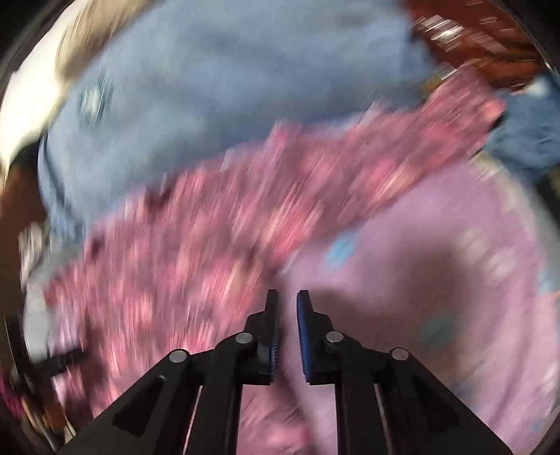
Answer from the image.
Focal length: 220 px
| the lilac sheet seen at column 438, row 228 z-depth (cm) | 10.3 |
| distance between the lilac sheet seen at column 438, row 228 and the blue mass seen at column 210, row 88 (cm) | 34.0 |
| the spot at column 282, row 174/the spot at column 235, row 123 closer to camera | spot at column 282, row 174 |
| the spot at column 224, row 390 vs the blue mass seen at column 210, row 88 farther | blue mass seen at column 210, row 88 |
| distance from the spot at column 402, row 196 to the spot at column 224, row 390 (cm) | 14.4 |
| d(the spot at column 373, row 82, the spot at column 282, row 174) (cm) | 21.6 |
